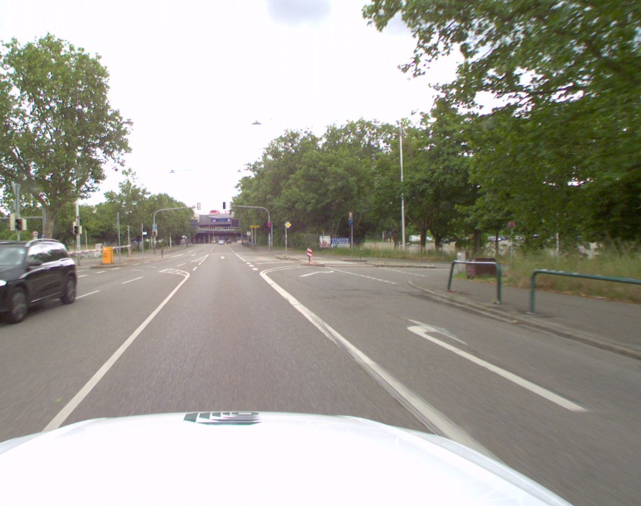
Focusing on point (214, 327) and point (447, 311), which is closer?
point (214, 327)

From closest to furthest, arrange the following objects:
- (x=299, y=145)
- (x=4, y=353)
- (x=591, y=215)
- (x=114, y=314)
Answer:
(x=4, y=353) < (x=114, y=314) < (x=591, y=215) < (x=299, y=145)

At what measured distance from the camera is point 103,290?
44.4 ft

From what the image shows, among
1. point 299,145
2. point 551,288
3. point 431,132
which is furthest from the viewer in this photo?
point 299,145

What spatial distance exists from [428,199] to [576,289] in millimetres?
32352

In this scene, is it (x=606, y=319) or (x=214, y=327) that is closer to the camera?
(x=214, y=327)

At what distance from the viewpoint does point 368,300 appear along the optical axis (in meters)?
12.1

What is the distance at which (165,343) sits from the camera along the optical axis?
666 cm

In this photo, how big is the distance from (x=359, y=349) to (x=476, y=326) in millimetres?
3056

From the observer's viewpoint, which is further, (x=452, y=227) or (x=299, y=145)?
(x=299, y=145)

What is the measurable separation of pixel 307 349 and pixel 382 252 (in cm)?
3927

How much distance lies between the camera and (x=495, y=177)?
17860 mm

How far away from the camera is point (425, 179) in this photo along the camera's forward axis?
39.3m

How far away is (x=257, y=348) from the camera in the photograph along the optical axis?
6446 millimetres

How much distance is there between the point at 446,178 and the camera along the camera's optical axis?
4152 cm

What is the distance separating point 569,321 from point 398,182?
122 ft

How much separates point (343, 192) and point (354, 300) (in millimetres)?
38324

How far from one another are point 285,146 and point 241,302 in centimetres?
5552

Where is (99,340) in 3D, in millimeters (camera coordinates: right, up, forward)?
(-3445, -1374, 6615)

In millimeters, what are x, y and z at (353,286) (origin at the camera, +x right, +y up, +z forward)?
(894, -1063, 15712)

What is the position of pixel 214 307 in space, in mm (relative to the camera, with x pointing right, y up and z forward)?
(-2448, -1231, 10082)

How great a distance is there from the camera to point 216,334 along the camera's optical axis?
7.26m

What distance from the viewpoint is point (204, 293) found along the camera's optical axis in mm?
12815
